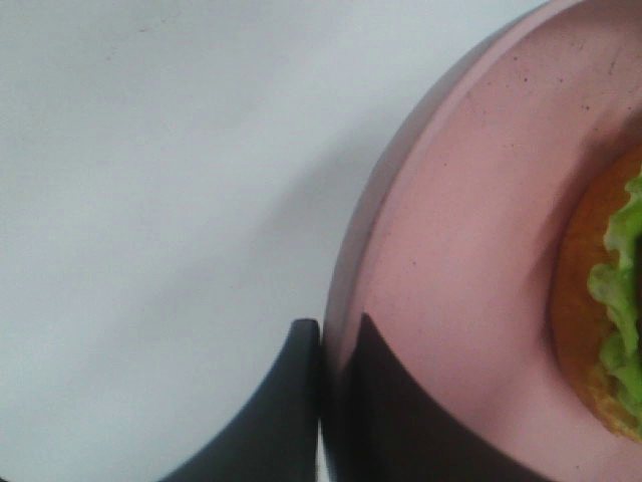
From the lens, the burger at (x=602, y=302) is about 0.141 m away.
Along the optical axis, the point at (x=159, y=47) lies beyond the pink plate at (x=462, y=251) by 0.120 m.
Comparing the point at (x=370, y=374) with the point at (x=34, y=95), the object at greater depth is the point at (x=34, y=95).
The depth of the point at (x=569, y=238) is 0.150 m.
